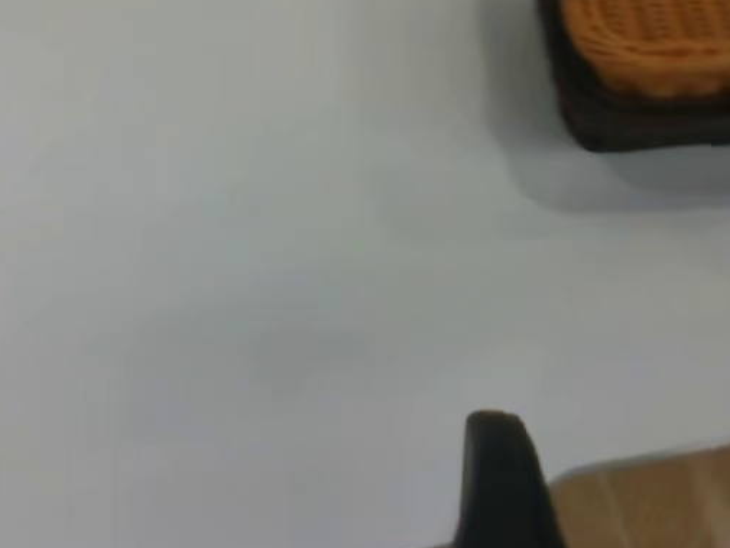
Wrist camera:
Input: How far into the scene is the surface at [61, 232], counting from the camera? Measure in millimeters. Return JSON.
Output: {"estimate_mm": 524}
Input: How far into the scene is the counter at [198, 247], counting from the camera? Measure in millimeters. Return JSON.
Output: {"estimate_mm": 521}
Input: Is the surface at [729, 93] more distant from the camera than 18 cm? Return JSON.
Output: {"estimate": true}
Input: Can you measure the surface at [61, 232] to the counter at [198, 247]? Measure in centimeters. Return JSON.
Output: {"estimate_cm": 8.2}
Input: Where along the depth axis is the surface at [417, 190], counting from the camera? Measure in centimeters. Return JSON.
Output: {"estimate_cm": 53.9}
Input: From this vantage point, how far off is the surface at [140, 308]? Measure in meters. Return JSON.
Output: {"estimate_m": 0.505}
